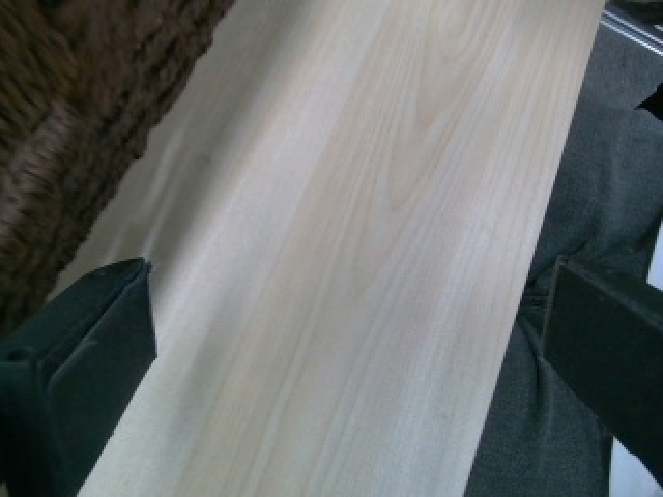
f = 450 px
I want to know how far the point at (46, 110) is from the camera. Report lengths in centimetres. 10.2 cm.
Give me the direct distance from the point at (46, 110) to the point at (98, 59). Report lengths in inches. 0.8 in.
